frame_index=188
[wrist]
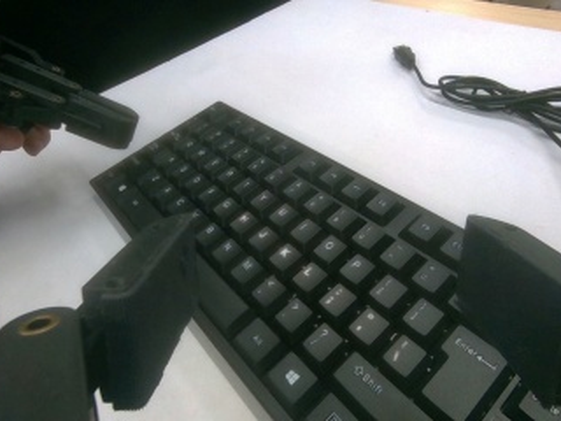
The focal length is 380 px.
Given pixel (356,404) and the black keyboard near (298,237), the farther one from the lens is the black keyboard near (298,237).
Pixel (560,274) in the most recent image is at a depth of 7 centimetres.
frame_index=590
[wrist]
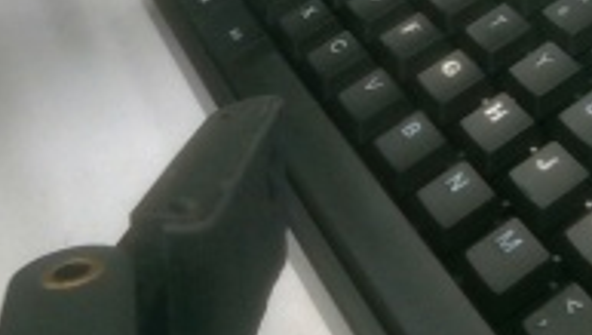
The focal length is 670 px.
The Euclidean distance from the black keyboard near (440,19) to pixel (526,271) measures 8 centimetres.
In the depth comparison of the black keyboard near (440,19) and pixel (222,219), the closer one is pixel (222,219).
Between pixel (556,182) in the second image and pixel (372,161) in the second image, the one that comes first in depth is pixel (556,182) in the second image.
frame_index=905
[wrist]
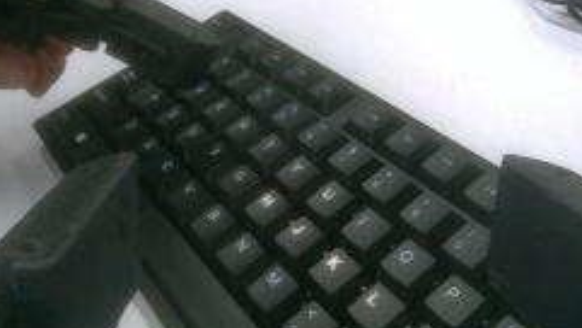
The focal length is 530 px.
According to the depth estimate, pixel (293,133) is 23 centimetres from the camera.
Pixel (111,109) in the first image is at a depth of 27 centimetres.
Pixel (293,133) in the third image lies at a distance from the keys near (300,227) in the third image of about 5 centimetres.
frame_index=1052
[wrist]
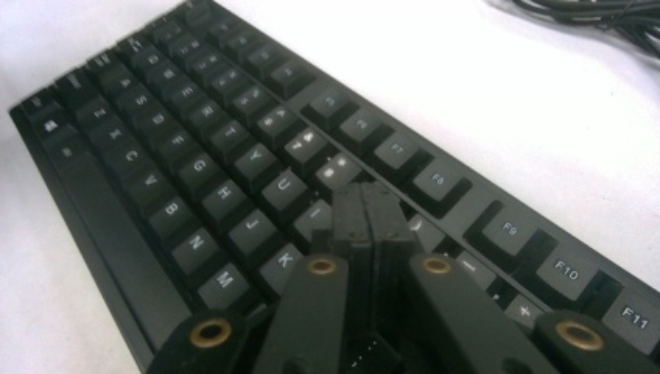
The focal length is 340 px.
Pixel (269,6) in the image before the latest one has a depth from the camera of 34 centimetres.
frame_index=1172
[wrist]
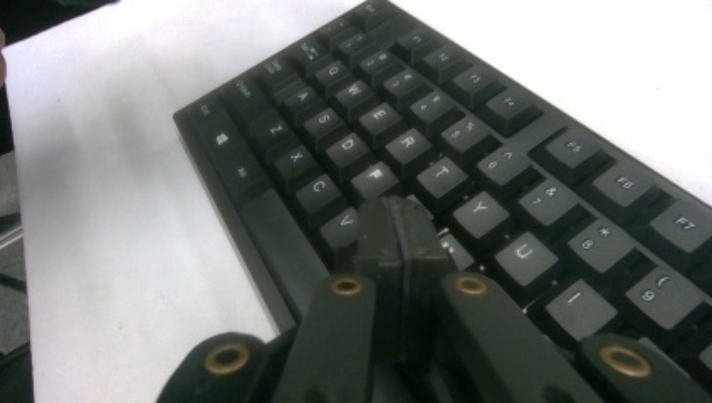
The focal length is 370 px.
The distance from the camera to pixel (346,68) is 17 centimetres.
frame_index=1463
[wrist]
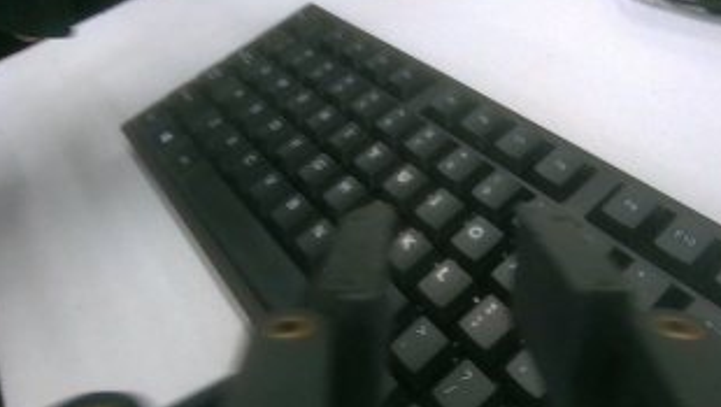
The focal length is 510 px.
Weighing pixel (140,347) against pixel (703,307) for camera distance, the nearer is pixel (703,307).
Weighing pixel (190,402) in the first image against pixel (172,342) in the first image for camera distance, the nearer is pixel (172,342) in the first image.
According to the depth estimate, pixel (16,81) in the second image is 25 centimetres from the camera.
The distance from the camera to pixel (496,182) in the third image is 19 centimetres.
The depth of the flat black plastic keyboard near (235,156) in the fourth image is 14 centimetres.
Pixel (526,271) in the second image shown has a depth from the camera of 13 centimetres.
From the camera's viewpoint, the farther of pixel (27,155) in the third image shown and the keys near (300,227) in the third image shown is pixel (27,155) in the third image shown.
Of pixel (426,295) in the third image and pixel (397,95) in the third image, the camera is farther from pixel (397,95) in the third image.
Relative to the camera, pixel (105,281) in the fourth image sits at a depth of 12 centimetres.
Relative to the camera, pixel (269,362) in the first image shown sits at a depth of 17 centimetres.
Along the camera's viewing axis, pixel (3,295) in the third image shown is 6 centimetres out.
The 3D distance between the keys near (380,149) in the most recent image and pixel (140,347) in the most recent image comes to 12 centimetres.
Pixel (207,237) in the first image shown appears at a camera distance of 22 centimetres.
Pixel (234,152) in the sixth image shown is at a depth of 23 centimetres.
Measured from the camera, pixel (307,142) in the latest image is 22 centimetres away.
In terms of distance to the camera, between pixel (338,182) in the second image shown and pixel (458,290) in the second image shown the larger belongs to pixel (338,182) in the second image shown.
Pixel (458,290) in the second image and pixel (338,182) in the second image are 4 centimetres apart.
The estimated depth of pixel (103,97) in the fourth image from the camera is 17 centimetres.
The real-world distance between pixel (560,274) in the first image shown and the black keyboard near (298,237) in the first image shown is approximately 14 centimetres.
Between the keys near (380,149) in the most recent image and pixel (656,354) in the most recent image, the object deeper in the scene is the keys near (380,149) in the most recent image.
